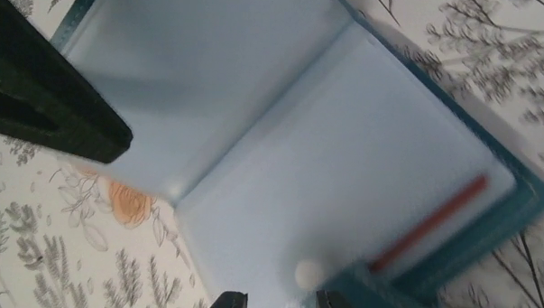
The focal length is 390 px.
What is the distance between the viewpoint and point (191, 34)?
0.12m

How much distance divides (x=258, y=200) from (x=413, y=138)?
0.06 metres

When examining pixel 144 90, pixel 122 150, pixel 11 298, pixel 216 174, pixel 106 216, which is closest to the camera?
pixel 122 150

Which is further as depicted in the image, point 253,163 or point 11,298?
point 11,298

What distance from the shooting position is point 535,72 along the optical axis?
10.9cm

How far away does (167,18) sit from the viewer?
112mm

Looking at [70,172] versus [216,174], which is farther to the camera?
[70,172]

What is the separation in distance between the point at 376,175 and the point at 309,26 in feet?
0.17

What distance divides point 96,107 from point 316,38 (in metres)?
0.07

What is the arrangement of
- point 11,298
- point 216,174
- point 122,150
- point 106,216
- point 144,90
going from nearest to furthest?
point 122,150, point 144,90, point 216,174, point 106,216, point 11,298

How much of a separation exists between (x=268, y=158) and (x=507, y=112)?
0.252ft

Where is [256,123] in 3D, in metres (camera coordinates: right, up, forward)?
(-0.006, 0.011, 0.145)

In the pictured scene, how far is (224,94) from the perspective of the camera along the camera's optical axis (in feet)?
0.44

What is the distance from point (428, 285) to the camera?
0.11m

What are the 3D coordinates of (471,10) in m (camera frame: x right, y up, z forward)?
(0.061, 0.044, 0.119)

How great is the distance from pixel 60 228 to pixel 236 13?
0.15 metres

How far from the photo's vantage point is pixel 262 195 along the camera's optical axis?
0.454 feet

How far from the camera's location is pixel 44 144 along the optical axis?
102mm

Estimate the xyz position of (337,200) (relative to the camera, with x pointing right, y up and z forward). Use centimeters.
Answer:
(2.1, -1.5, 12.4)

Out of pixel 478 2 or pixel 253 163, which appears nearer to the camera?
pixel 478 2

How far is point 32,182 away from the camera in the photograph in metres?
0.22

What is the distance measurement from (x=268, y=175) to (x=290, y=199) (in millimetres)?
13

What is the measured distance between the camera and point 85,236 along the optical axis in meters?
0.19
